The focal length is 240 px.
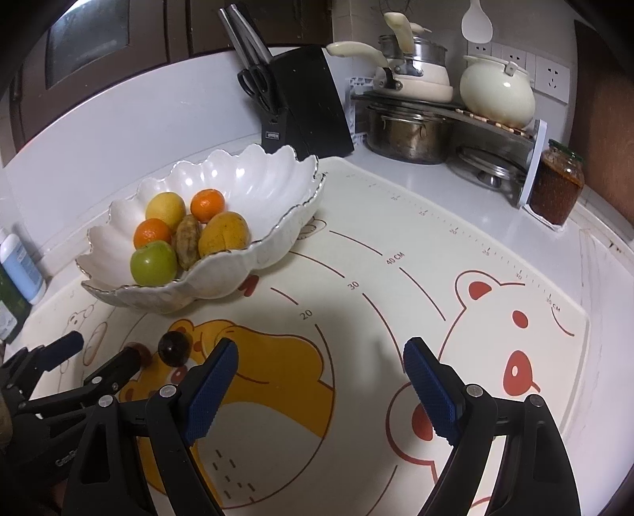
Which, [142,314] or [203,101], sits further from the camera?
[203,101]

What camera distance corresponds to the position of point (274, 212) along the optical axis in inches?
11.04

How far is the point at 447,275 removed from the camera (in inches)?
8.44

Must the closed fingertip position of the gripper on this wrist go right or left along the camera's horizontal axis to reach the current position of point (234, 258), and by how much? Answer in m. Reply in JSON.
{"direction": "left", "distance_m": 0.054}

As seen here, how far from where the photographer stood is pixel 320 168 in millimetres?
399

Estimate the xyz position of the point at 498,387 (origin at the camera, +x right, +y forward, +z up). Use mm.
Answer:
(132, 131, -85)

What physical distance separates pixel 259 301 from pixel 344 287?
7.4 centimetres

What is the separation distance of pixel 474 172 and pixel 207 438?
0.607 m

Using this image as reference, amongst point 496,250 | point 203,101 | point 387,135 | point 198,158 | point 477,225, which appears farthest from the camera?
point 387,135

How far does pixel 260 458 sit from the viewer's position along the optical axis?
0.114 metres

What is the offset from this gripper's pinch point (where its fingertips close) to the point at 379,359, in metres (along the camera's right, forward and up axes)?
(0.040, 0.032, -0.024)

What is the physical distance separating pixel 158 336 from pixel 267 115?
37.1 centimetres

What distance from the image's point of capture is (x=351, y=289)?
209mm

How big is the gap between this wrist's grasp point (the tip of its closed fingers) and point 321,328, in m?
0.053

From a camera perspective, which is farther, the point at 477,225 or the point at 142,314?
the point at 477,225

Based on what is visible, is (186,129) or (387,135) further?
(387,135)

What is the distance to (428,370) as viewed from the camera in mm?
84

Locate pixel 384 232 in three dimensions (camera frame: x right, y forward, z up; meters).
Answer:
(0.072, 0.265, 0.046)

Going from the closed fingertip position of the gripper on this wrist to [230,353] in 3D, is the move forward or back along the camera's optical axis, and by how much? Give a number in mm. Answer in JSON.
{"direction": "back", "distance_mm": 26}

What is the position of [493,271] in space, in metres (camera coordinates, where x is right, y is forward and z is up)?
(0.185, 0.214, 0.001)

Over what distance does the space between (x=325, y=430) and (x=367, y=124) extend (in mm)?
580

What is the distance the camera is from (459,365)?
150 mm

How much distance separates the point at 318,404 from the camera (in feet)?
0.460

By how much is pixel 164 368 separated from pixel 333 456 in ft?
0.463

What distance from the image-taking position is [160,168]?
33.8 centimetres

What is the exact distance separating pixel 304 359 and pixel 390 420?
2.85 inches

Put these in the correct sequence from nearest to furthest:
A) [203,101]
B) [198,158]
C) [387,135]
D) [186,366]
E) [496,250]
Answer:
1. [186,366]
2. [496,250]
3. [203,101]
4. [198,158]
5. [387,135]
